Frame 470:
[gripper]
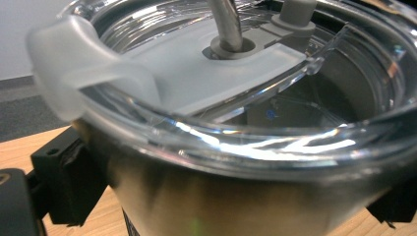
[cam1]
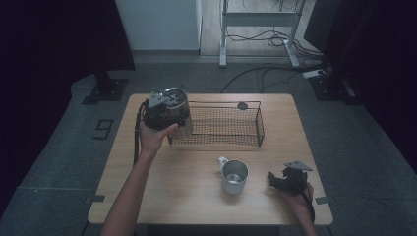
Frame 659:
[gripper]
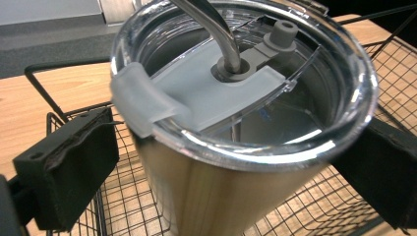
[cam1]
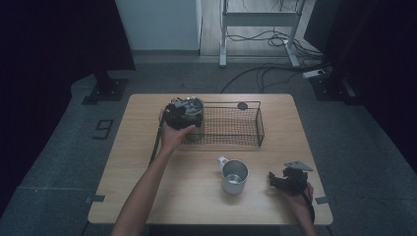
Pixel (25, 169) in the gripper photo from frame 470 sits 327 millimeters from the camera.
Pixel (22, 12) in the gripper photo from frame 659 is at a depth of 1268 millimeters.
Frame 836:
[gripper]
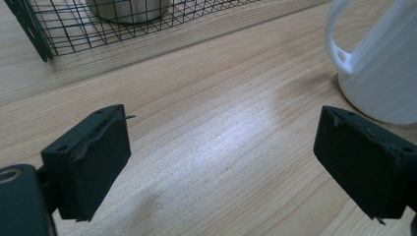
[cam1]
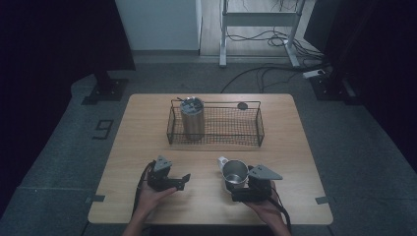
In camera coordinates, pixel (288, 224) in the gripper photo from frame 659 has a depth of 194 millimeters.
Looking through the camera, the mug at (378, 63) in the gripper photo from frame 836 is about 165 millimeters away.
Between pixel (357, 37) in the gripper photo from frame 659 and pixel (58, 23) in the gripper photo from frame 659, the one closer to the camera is pixel (357, 37) in the gripper photo from frame 659.
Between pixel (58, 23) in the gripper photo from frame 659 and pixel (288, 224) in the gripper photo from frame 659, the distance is 1761 millimeters.
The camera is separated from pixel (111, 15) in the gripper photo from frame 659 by 1517 millimeters.
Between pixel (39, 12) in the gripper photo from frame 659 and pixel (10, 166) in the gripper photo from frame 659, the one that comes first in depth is pixel (10, 166) in the gripper photo from frame 659.
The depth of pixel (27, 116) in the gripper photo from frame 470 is 1267 millimeters.
